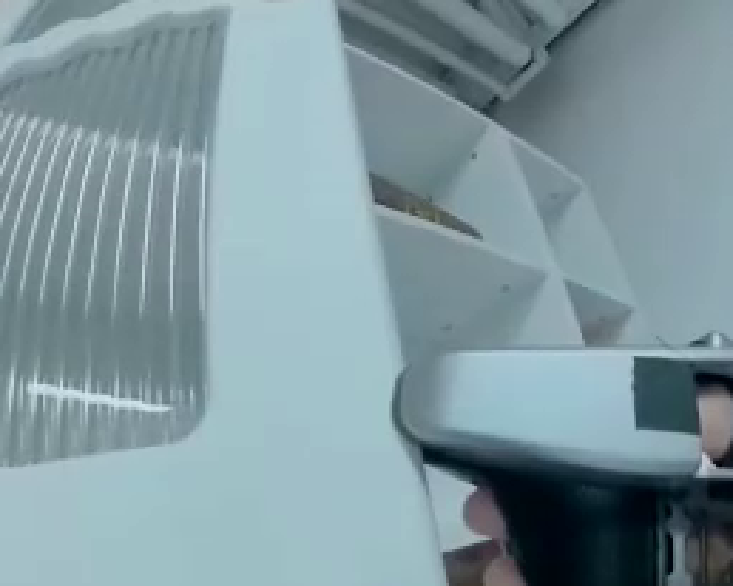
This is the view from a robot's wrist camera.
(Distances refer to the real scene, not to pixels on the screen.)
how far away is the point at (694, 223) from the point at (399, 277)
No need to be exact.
Approx. 86 centimetres.

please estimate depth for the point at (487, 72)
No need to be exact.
Approx. 137 centimetres.

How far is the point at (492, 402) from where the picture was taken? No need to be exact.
Approx. 9 centimetres.

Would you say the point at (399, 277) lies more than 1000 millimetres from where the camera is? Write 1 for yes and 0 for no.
0

